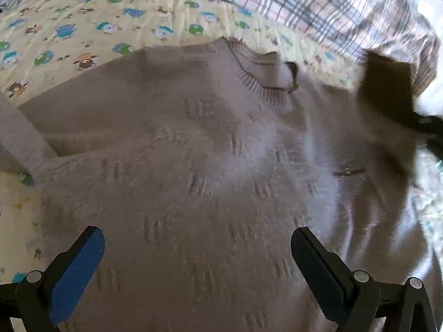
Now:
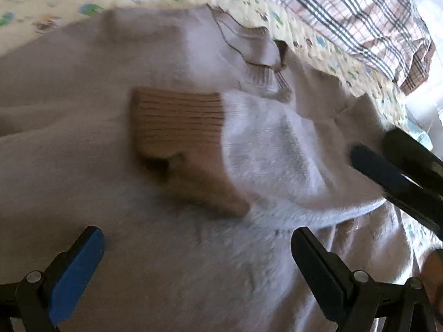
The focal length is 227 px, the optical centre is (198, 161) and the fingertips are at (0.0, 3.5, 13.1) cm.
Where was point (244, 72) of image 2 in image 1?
[261, 96]
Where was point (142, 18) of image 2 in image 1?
[169, 55]
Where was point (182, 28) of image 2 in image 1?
[204, 62]
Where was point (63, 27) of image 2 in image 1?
[101, 65]
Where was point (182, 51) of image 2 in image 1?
[206, 82]
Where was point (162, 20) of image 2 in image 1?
[187, 56]
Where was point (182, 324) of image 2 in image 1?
[217, 311]
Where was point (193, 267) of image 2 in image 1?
[228, 258]
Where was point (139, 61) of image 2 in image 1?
[172, 94]
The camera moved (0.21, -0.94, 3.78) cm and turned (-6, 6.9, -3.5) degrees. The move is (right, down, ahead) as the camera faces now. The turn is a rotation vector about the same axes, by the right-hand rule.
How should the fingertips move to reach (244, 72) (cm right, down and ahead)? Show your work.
In image 1: (261, 96)
Lens distortion: small
Without the rotation = (261, 96) rotated by (6, -6.9, 3.5) degrees = (239, 75)
Parallax in x = 239 − 244 = -5 px, too small to triangulate
Estimated depth ≈ 23.8 cm
Right of the camera ≈ 5.2 cm
Down from the camera ≈ -10.0 cm
Offset = (right, down, depth) − fingertips = (5.2, -10.0, 23.8) − (0.0, 3.5, 13.1) = (5.2, -13.5, 10.7) cm
Is that point where the fingertips would close? no
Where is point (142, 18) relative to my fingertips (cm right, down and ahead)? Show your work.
In image 1: (169, 55)
Lens distortion: too large to triangulate
Estimated depth ≈ 19.2 cm
Right of the camera ≈ -5.7 cm
Down from the camera ≈ -14.5 cm
Offset = (right, down, depth) − fingertips = (-5.7, -14.5, 19.2) − (0.0, 3.5, 13.1) = (-5.7, -18.0, 6.1) cm
Is that point where the fingertips would close? no
